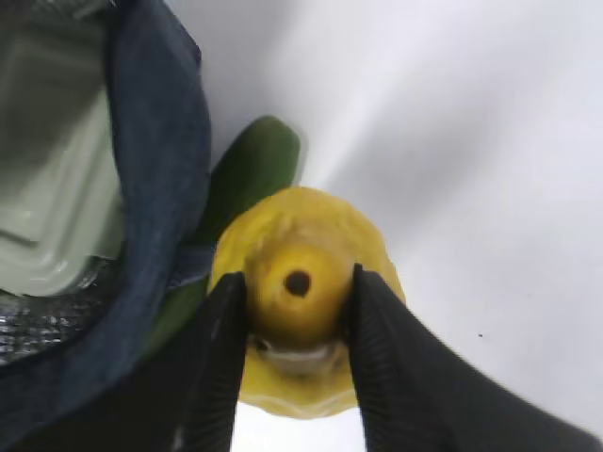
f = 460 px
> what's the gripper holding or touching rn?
a yellow, rounded fruit-like object
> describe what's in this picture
A dark gripper is at a yellow, rounded fruit-like object on a white surface, next to a long green object, a dark blue fabric edge and a grey-green container.
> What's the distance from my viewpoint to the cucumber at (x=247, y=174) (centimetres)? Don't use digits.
twenty-seven centimetres
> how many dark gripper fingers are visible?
two
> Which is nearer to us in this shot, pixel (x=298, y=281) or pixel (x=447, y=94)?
pixel (x=298, y=281)
